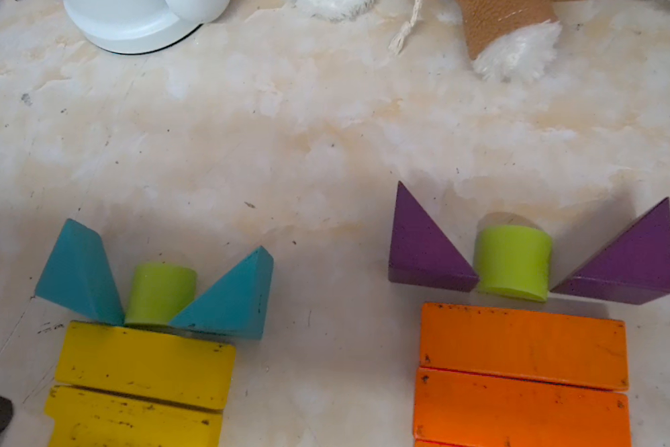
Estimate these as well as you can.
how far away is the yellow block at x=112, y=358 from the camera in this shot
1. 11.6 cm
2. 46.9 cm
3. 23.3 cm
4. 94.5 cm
3
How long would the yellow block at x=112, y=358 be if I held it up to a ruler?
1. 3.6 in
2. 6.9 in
1
